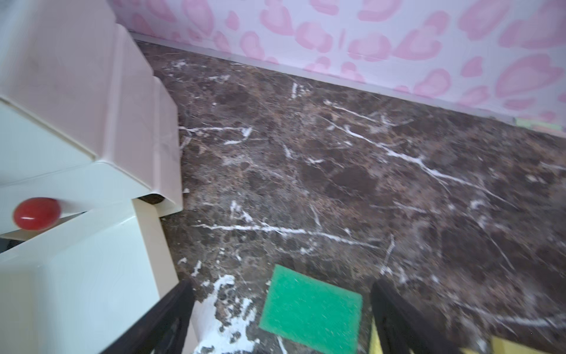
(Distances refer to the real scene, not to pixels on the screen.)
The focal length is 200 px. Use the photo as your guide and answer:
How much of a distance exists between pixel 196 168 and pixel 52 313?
0.260 m

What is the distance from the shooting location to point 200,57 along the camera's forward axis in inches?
17.83

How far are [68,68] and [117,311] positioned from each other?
27.6 cm

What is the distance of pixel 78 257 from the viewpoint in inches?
11.60

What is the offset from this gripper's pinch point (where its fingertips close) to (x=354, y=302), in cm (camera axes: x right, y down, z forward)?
(9.1, 9.4, 15.1)

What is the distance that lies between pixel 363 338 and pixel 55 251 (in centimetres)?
44.4

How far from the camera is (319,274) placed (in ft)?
0.908

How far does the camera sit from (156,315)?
0.071m

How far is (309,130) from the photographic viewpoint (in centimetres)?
36.6

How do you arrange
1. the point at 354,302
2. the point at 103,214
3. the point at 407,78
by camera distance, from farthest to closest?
the point at 407,78 → the point at 103,214 → the point at 354,302

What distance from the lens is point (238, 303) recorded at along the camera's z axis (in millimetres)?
267

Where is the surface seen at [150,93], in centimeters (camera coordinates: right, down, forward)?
(-19.0, -11.5, 29.0)

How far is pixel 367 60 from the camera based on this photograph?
0.387 metres

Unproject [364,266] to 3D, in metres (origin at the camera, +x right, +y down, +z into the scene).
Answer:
(0.118, 0.116, 0.279)

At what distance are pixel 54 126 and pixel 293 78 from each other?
37.4cm

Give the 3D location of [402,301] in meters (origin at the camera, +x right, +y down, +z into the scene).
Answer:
(0.048, 0.045, 0.077)

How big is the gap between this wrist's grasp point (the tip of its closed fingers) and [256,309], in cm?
20.6

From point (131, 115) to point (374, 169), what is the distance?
352 millimetres

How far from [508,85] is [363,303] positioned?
0.422 meters

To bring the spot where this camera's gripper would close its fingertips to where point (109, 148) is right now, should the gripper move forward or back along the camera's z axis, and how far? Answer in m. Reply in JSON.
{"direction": "forward", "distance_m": 0.092}

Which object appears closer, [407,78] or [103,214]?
[103,214]

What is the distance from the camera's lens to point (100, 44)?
202 millimetres

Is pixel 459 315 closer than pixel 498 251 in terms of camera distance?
Yes

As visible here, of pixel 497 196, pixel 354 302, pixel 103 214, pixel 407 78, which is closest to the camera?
pixel 354 302

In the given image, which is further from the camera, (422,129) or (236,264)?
(422,129)

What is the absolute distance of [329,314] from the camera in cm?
24.2

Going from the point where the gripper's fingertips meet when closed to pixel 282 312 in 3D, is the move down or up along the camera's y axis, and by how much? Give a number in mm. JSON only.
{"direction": "down", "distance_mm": 104}
